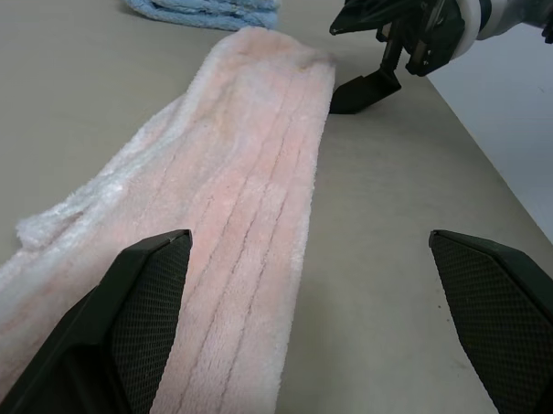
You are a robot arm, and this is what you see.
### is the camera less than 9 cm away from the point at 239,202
Nope

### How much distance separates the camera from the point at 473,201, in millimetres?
I'd estimate 240 mm.

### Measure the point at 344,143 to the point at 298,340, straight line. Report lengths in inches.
Just about 6.3 in.

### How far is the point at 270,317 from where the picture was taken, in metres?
0.135 m, roughly.

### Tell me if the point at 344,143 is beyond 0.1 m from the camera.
Yep

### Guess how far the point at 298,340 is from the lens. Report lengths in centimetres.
The depth is 13.9 cm.

